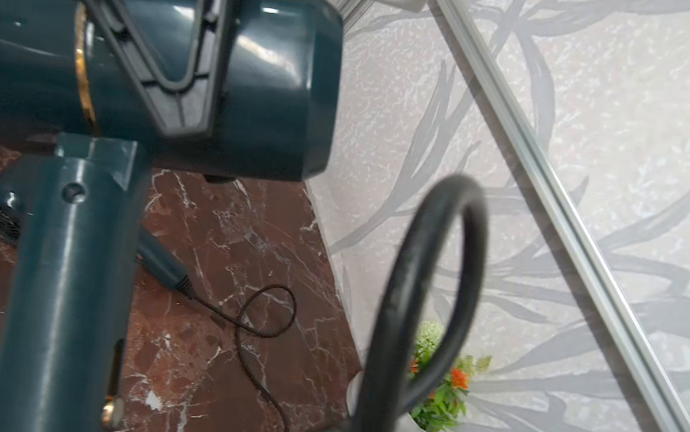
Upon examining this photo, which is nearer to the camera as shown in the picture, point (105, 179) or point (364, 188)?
point (105, 179)

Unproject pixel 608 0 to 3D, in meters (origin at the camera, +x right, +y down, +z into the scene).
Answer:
(0.351, -0.265, 0.558)

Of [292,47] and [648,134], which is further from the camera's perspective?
[648,134]

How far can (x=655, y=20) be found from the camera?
0.522 m

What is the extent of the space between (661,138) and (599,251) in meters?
0.150

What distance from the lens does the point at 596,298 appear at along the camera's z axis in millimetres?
473

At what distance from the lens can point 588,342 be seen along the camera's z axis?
0.505 m

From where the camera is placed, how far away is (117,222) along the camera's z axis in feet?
0.395

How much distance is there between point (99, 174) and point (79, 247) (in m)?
0.023

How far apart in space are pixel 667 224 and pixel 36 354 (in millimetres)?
603

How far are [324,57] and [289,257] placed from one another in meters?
0.557

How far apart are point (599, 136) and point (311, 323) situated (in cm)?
48.1

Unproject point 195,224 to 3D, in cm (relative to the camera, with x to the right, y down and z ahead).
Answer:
(-21.8, 1.4, 55.2)

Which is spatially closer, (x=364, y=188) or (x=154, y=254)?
(x=154, y=254)

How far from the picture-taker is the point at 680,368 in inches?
17.58

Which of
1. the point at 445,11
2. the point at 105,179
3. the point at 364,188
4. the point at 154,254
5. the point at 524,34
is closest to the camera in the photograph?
the point at 105,179

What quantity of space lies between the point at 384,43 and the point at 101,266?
75.2 cm

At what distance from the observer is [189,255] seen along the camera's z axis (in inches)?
20.36

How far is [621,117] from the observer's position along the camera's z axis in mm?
526

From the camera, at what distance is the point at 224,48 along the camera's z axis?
4.73 inches

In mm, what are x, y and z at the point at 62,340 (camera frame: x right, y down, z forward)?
(-80, 33, 103)

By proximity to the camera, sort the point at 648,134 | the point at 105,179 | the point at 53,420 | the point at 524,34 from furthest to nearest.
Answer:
1. the point at 524,34
2. the point at 648,134
3. the point at 105,179
4. the point at 53,420

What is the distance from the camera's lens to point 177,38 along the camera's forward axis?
12.0 cm
